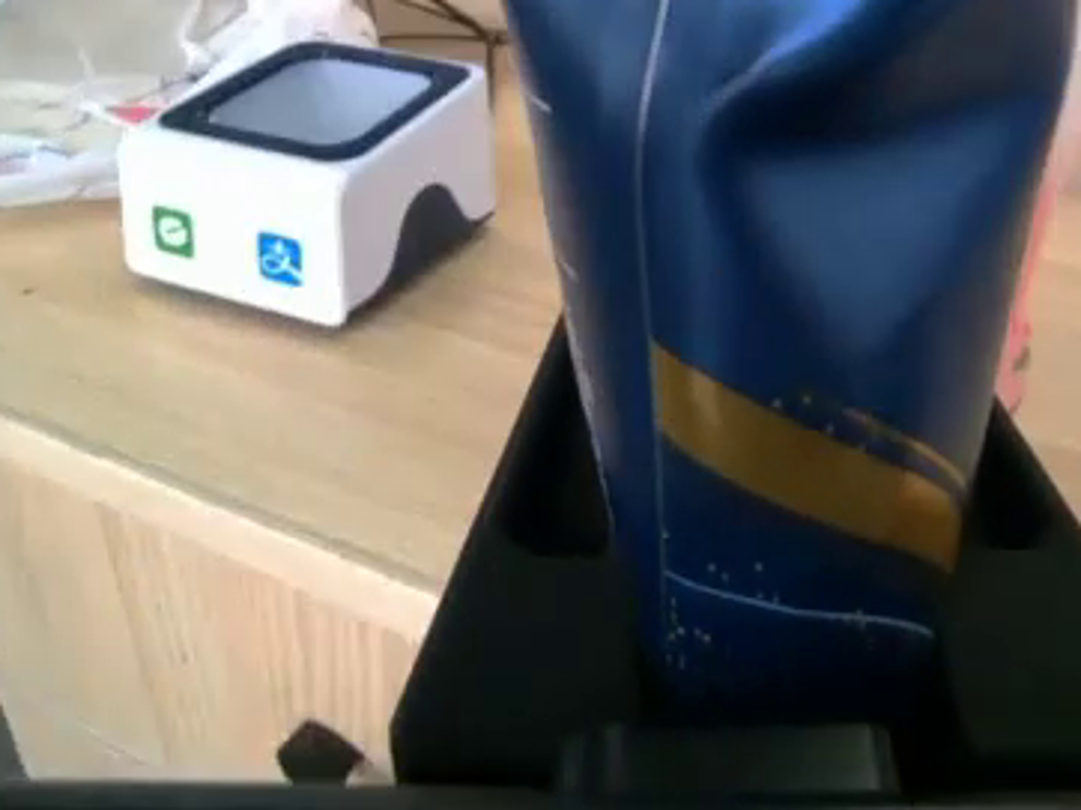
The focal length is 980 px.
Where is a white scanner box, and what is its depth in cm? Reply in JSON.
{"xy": [306, 180], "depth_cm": 31.8}
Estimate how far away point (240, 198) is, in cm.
32.5
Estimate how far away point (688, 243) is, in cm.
5.5
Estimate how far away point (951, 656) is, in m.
0.070
